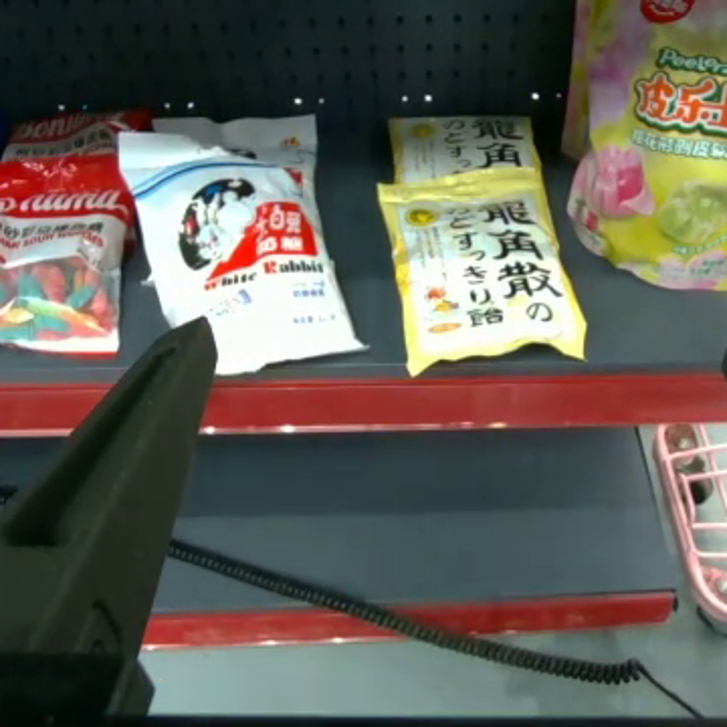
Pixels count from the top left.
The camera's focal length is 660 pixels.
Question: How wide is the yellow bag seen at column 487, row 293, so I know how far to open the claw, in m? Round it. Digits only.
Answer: 0.12

